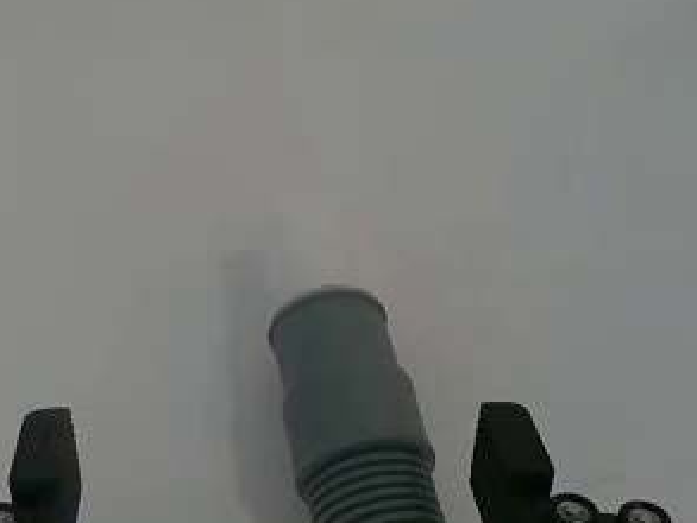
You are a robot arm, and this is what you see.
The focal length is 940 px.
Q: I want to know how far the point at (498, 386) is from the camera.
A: 218mm
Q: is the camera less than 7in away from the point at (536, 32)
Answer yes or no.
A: no
